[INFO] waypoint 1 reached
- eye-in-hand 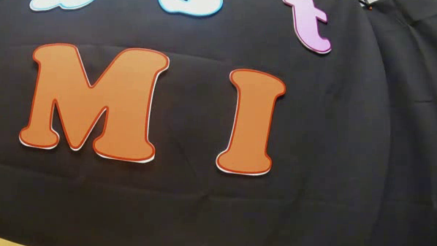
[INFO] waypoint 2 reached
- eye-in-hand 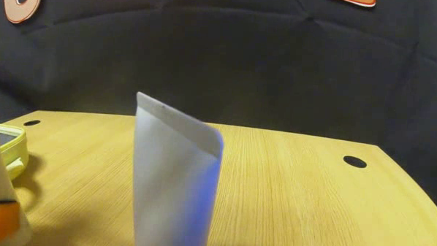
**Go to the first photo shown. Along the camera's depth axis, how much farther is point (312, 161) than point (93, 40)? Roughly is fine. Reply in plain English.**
15 cm.

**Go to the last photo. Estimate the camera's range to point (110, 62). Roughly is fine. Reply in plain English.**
Looks like 50 cm.

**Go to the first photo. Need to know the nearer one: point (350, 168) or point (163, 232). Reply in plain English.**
Point (163, 232).

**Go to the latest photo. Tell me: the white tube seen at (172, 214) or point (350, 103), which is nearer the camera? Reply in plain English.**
Closer: the white tube seen at (172, 214)

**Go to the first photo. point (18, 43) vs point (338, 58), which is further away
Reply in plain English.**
Point (338, 58) is farther.

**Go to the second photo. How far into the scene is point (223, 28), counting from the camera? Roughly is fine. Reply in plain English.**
Point (223, 28) sits about 44 cm away.

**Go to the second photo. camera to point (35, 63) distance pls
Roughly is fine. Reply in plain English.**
Maybe 50 cm.

